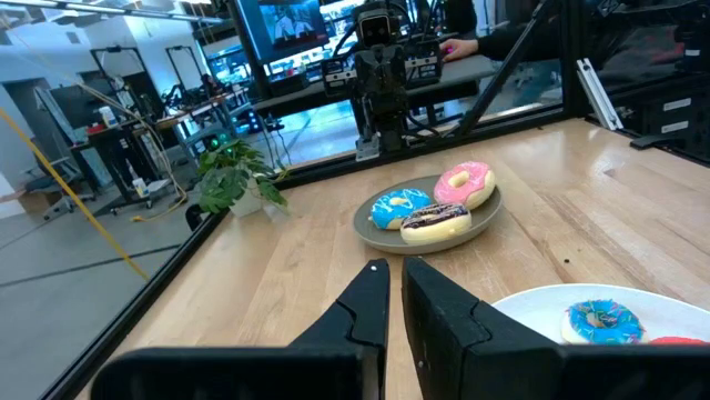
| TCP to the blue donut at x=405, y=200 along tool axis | 35 cm |
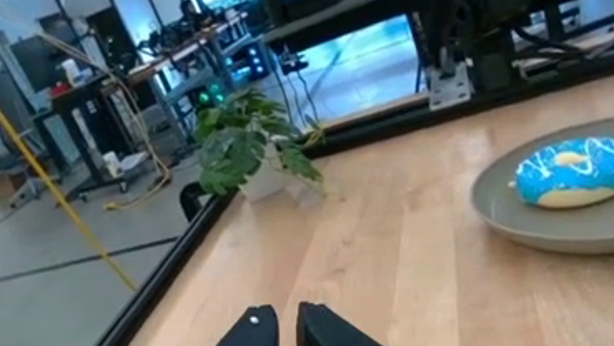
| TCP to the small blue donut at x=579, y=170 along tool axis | 29 cm |
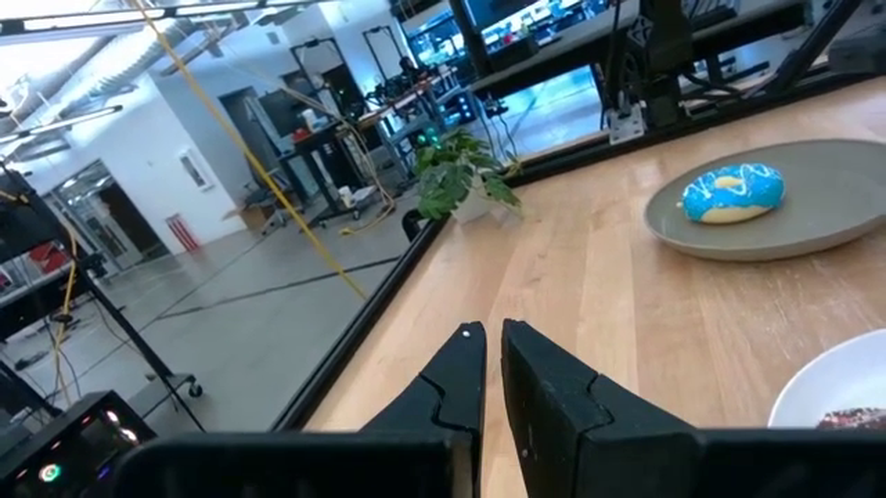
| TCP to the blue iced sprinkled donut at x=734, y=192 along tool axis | 29 cm |
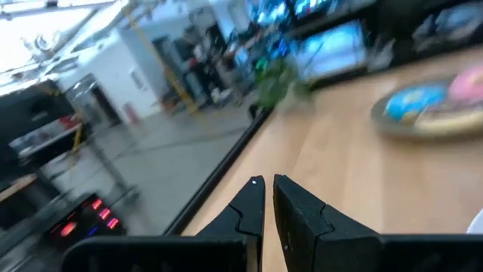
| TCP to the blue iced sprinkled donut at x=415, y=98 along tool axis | 30 cm |
